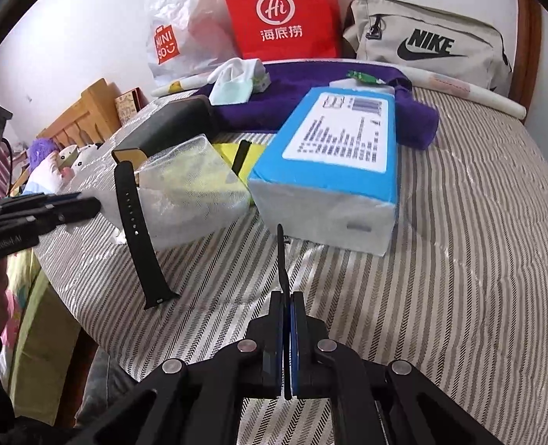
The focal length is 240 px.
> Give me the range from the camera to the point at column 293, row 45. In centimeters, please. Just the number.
42.1
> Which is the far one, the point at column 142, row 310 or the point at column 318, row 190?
point at column 142, row 310
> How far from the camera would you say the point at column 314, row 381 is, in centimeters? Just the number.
5.9
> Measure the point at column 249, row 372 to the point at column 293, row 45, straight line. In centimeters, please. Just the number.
56.8
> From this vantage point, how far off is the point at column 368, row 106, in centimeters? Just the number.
17.5
